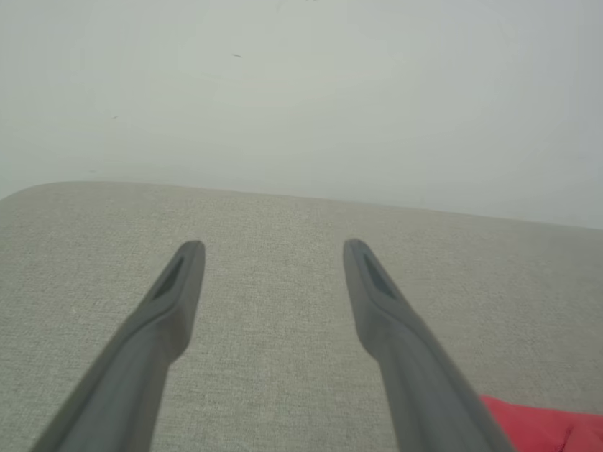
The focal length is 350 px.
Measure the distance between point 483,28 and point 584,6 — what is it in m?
0.164

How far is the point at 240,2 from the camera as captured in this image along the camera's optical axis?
53.6 cm

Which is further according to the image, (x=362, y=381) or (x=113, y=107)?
(x=113, y=107)

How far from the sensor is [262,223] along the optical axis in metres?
0.435

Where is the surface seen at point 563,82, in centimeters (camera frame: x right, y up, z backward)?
(45.1, 24.7, -61.0)

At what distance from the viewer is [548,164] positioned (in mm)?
690

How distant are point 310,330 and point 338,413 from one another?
7.1 centimetres

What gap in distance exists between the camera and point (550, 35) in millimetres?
571

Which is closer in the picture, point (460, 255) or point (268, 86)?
point (460, 255)

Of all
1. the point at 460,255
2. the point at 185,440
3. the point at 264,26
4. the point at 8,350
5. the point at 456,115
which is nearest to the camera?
the point at 185,440

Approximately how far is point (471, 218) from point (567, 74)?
336 mm

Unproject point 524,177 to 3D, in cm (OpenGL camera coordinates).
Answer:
(43.4, 9.6, -70.1)

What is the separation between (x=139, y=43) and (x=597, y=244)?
0.750 m

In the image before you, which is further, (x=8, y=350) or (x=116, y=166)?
(x=116, y=166)

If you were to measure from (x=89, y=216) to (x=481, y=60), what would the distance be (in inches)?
24.95

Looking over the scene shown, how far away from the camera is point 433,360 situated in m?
0.068

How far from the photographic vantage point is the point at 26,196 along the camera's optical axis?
0.456 metres

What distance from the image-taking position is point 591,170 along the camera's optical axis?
2.291ft

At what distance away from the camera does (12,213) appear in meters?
0.408

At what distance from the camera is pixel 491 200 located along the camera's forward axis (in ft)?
2.379

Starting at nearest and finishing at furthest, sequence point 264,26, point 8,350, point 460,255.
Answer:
point 8,350
point 460,255
point 264,26

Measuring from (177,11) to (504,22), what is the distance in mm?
516

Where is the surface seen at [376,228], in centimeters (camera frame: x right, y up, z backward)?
(9.5, -0.2, -45.7)
